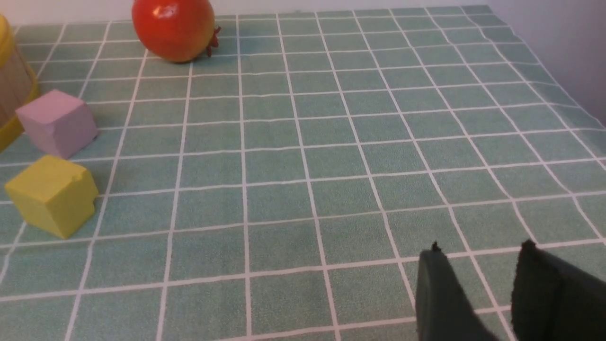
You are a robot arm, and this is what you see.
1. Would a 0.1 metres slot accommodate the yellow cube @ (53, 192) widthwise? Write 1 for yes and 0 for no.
1
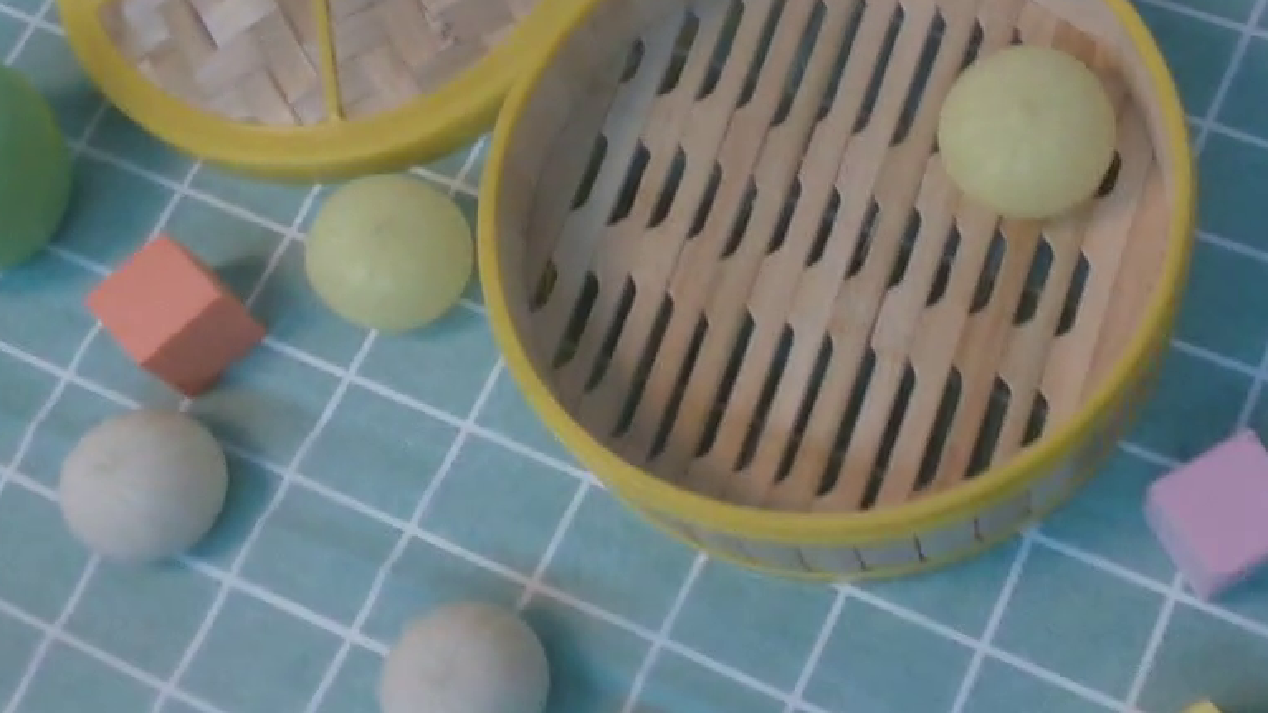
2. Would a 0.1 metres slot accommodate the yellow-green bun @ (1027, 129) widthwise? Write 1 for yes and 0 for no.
1
